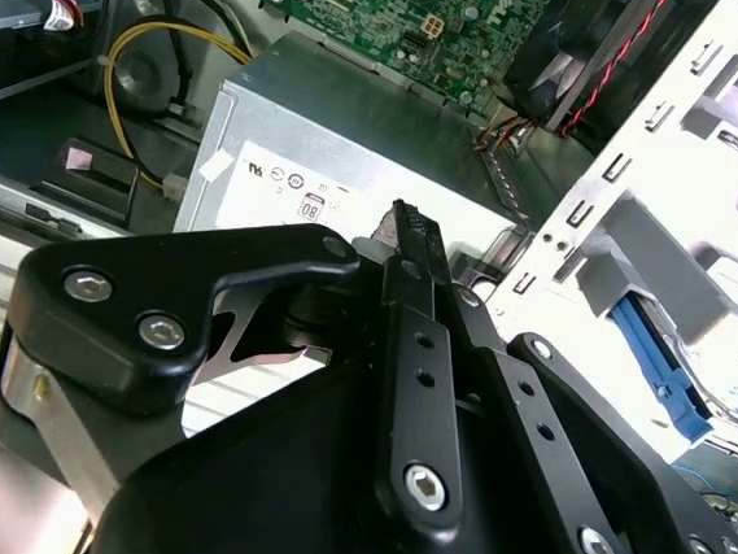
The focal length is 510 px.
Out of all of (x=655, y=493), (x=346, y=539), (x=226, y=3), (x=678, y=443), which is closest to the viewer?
(x=346, y=539)

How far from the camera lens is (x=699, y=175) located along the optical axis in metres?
0.361

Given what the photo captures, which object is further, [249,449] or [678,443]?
[678,443]

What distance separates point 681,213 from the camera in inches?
14.86

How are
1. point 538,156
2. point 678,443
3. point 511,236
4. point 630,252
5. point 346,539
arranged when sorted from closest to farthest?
1. point 346,539
2. point 511,236
3. point 538,156
4. point 630,252
5. point 678,443

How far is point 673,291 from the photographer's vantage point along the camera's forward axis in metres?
0.300

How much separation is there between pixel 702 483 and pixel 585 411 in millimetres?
2244

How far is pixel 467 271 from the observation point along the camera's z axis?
0.224 m

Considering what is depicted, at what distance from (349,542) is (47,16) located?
0.988 ft

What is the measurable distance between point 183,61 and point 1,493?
1.157ft

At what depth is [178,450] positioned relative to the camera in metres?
0.063

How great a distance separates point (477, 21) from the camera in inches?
11.93

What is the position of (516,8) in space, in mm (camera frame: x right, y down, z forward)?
(87, -159, 299)

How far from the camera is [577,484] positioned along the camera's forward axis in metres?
0.072

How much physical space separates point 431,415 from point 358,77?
0.273 m

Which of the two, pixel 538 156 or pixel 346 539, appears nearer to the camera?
pixel 346 539

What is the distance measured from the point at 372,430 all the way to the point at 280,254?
0.141 feet

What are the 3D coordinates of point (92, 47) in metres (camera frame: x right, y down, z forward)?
(-0.171, -0.142, 0.313)

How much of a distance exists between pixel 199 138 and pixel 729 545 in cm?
35.7

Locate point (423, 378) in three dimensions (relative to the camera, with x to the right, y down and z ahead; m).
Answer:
(0.009, 0.016, 0.083)

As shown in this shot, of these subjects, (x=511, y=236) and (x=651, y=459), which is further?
(x=511, y=236)

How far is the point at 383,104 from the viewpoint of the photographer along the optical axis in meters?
0.277

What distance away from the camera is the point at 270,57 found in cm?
24.7
